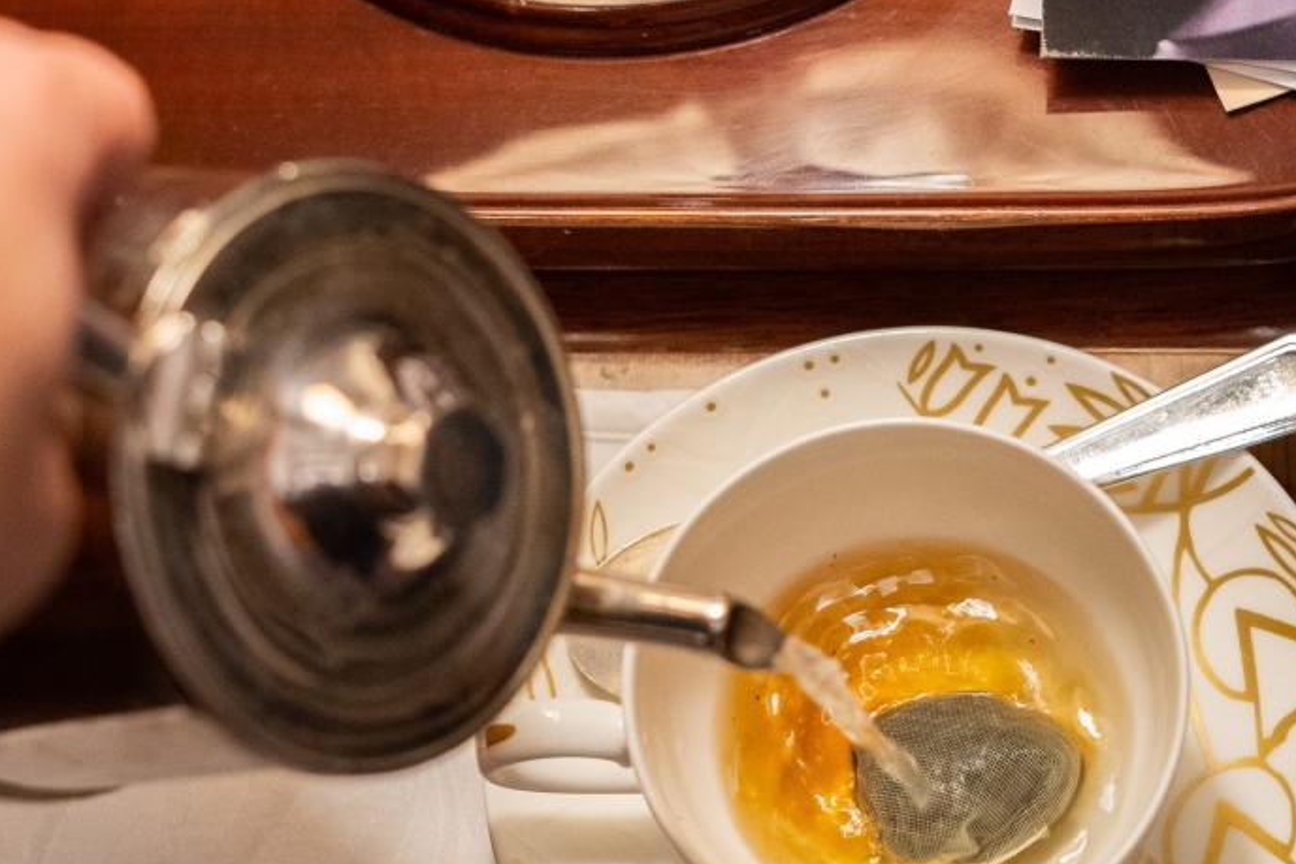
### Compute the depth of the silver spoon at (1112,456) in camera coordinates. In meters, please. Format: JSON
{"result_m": 0.45}

